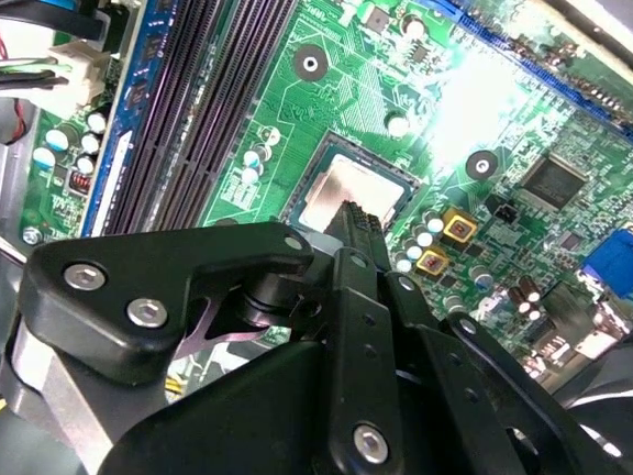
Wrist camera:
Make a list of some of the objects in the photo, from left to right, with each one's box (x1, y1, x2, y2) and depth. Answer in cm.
green motherboard: [20, 60, 121, 245], 17.7 cm
white power connector: [30, 41, 110, 119], 13.3 cm
blue RAM stick: [80, 0, 181, 236], 13.7 cm

